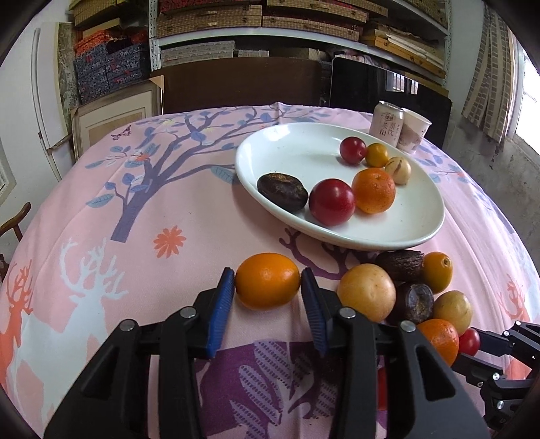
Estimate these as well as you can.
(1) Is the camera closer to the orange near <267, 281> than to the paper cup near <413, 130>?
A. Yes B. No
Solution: A
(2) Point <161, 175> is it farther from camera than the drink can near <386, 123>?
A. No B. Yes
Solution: A
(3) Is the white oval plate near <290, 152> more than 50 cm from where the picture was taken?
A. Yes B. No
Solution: B
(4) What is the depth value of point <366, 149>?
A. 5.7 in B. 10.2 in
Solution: B
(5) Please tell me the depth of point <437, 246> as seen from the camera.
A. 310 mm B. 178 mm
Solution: B
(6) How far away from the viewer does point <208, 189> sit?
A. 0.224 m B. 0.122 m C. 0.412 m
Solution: A
